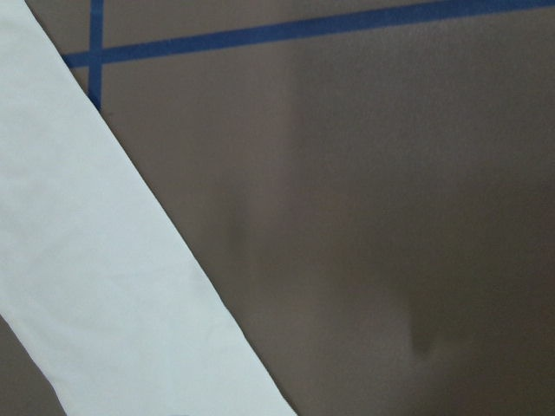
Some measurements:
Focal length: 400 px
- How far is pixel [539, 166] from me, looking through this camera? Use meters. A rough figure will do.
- It's roughly 0.19 meters from the lens.
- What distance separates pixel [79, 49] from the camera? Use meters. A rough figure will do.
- The depth is 0.26 meters.
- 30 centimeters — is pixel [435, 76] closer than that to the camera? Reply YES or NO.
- YES.
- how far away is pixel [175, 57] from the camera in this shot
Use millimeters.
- Approximately 241 millimeters.
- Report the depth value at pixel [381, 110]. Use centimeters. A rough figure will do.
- Depth: 21 centimeters.
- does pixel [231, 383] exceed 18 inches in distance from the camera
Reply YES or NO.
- NO.
